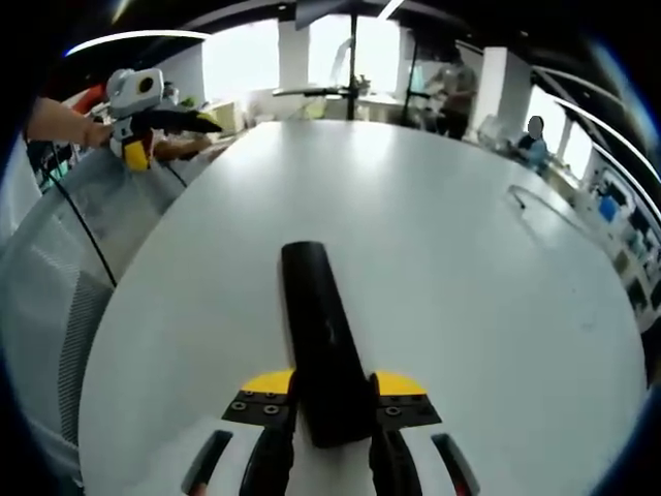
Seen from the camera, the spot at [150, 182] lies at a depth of 22.1 centimetres.
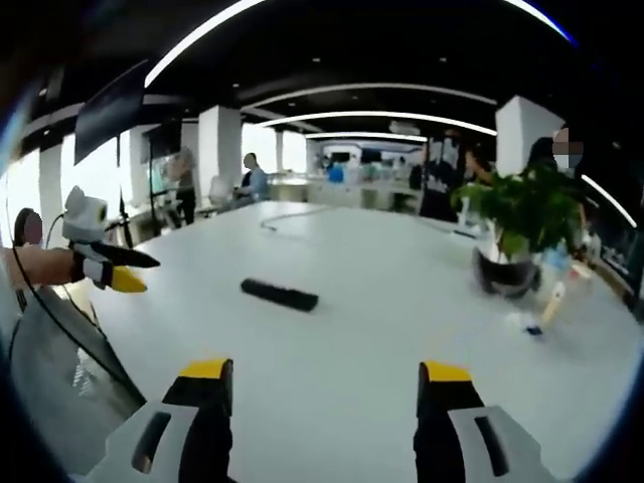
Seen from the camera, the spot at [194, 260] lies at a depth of 49.8 centimetres.
